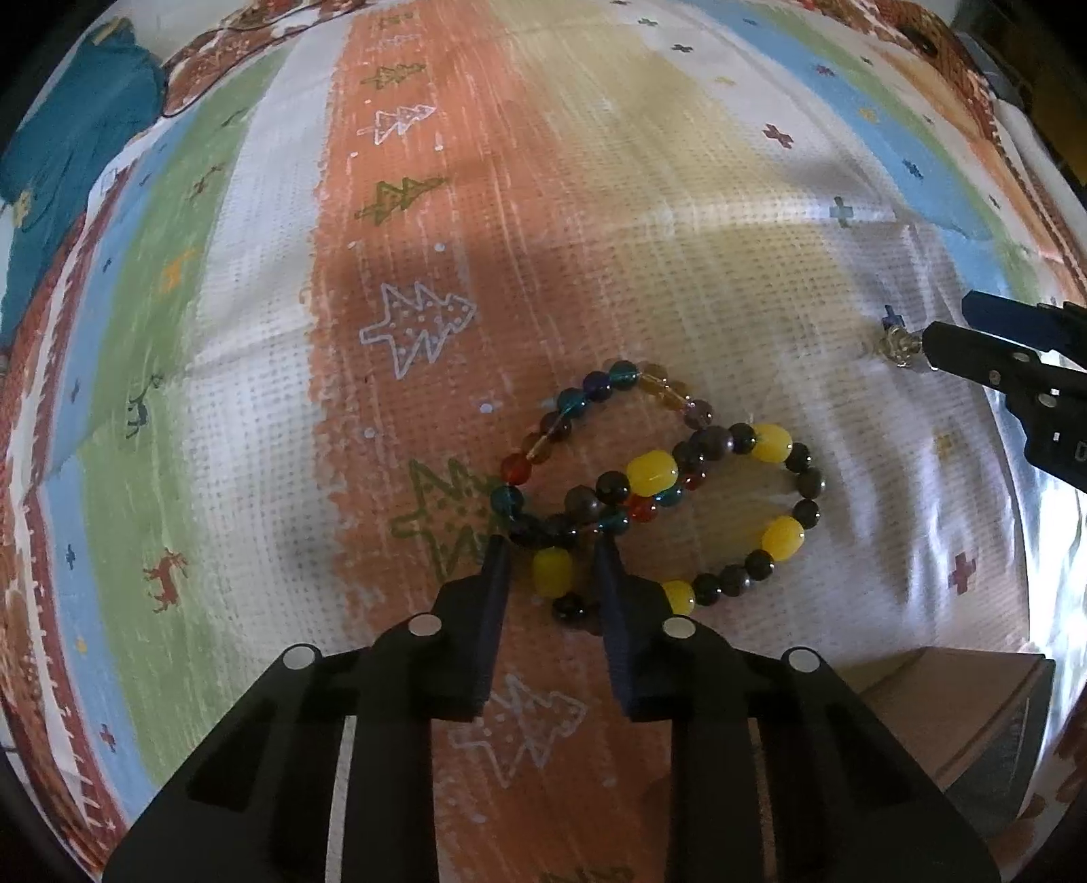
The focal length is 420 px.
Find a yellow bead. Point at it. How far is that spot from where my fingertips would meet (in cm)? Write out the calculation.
Where the fingertips would meet: at (549, 557), depth ≈ 13.1 cm
Yellow bead: at (552, 572), depth ≈ 11.0 cm
Forward = object depth - fingertip depth = 11.0 - 13.1 = -2.1 cm
Right of the fingertips ≈ 0.1 cm
Down from the fingertips ≈ -0.1 cm
Total distance = √(forward² + right² + down²) = √((-2.1)² + 0.1² + (-0.1)²) = 2.1 cm
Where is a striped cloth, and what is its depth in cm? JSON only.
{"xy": [612, 225], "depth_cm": 13.9}
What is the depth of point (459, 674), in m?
0.07
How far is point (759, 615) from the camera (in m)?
0.11
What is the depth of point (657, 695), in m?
0.06
